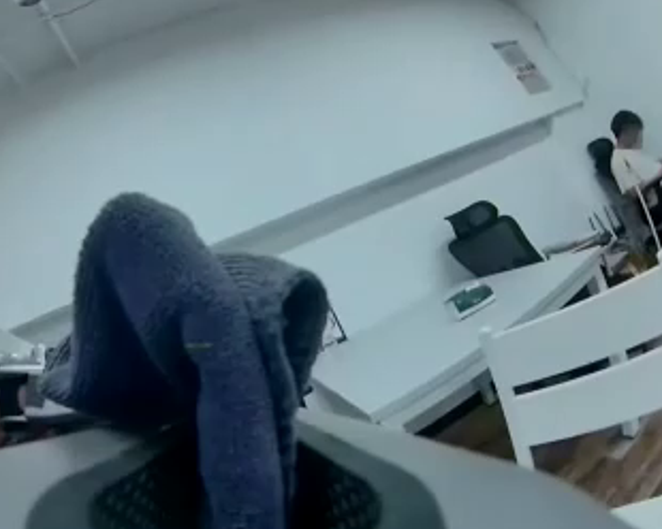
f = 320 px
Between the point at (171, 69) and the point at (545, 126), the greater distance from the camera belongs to the point at (545, 126).
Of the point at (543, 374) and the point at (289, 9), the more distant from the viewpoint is the point at (289, 9).
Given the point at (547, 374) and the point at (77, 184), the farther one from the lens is the point at (77, 184).
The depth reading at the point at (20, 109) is 1.28 m.
